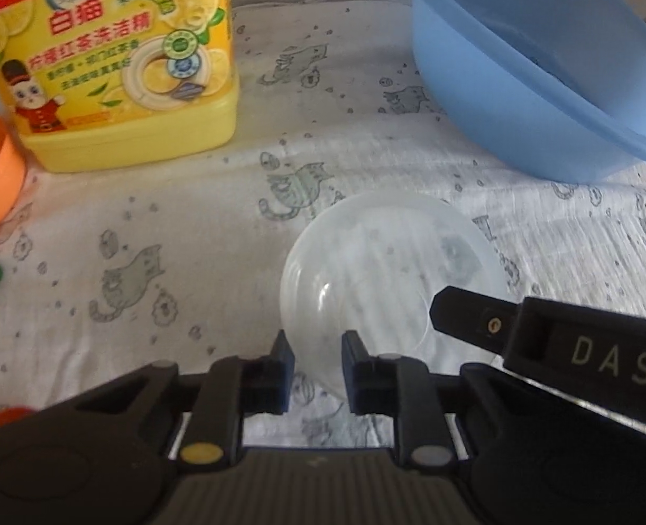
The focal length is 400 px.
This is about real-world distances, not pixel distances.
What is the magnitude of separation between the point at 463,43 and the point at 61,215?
0.824 ft

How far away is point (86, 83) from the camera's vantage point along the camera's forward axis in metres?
0.158

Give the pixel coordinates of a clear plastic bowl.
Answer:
(386, 275)

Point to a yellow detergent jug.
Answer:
(101, 32)

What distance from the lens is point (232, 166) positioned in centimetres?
22.2

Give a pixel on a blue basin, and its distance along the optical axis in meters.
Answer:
(550, 58), 0.308 meters

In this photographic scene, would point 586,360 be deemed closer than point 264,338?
Yes

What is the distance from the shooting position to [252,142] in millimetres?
232

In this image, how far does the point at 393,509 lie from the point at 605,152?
224 millimetres

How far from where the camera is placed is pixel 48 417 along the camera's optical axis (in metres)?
0.062

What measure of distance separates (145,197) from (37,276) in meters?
0.080

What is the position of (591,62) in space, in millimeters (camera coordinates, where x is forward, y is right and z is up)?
(276, 260, 188)

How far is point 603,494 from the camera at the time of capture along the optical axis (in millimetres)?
43

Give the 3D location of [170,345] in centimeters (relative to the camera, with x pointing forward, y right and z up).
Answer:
(17.4, -7.2, -4.0)

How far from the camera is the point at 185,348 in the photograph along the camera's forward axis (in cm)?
17.4

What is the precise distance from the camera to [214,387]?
0.280 ft

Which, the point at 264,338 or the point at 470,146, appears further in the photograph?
the point at 470,146

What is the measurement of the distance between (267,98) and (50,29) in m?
0.155

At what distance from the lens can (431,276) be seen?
0.188 m

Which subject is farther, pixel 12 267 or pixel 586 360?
pixel 12 267
